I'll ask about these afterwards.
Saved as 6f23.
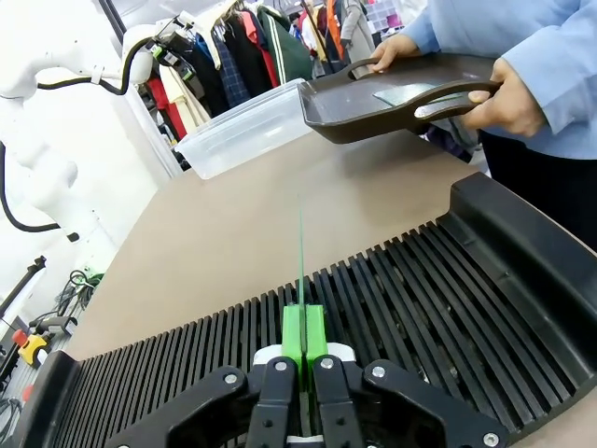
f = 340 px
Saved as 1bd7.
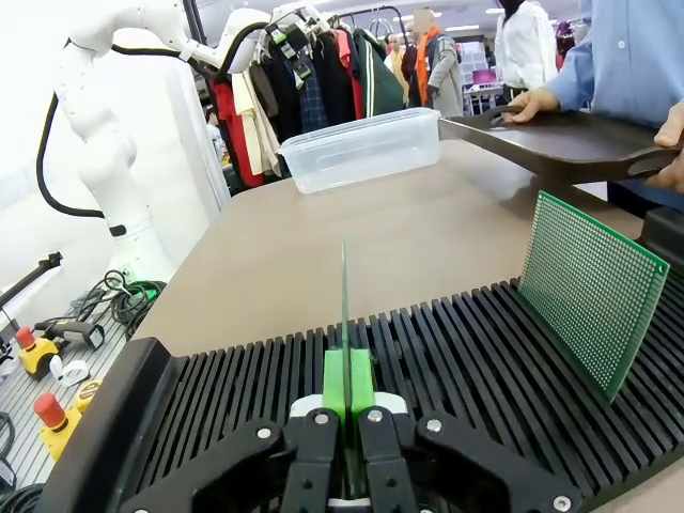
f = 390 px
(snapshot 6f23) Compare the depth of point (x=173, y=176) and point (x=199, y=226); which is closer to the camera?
point (x=199, y=226)
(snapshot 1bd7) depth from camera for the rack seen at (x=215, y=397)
23.0cm
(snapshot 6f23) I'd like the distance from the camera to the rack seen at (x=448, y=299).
19.2cm
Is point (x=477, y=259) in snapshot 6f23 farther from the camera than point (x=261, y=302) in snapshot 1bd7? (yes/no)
no
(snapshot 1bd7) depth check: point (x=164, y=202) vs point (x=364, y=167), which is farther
point (x=164, y=202)
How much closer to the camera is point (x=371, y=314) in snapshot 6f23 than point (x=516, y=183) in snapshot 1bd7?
32.7cm
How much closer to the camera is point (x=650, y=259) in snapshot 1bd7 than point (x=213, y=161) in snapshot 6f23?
58.4cm
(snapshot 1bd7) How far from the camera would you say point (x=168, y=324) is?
38.8cm
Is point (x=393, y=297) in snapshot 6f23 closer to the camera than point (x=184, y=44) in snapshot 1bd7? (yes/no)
yes
